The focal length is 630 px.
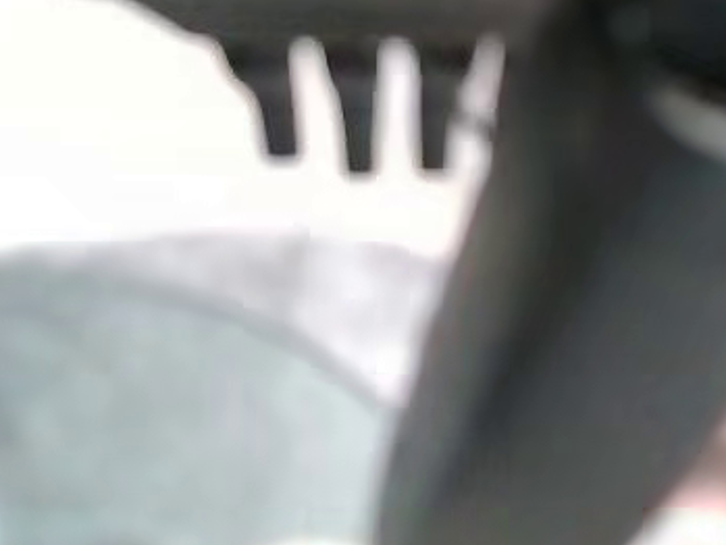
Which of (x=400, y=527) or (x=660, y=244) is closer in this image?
(x=660, y=244)

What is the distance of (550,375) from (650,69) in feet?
0.09

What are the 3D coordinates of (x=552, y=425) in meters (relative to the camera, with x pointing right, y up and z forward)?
(0.019, -0.015, 0.062)

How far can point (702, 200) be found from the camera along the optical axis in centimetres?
4.3

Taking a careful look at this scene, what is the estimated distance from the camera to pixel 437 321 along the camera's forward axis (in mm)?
70

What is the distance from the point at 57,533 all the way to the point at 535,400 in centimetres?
14.3

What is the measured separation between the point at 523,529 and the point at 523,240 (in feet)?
0.13

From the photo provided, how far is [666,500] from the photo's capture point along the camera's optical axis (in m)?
0.07

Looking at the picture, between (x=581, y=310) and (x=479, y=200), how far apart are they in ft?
0.05

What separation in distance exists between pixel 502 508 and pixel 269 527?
15.1cm

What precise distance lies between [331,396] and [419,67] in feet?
0.47

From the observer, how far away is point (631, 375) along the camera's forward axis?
0.06 meters

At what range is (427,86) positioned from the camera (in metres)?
0.14

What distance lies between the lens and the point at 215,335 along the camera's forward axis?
202mm

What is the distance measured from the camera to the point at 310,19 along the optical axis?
63mm

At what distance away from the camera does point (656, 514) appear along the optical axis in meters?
0.07

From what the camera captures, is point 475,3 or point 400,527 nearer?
point 475,3

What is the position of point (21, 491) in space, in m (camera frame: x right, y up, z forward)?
(-0.078, -0.050, 0.155)

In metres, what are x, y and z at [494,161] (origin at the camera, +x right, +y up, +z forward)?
(0.013, 0.011, 0.059)

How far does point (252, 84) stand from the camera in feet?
0.47
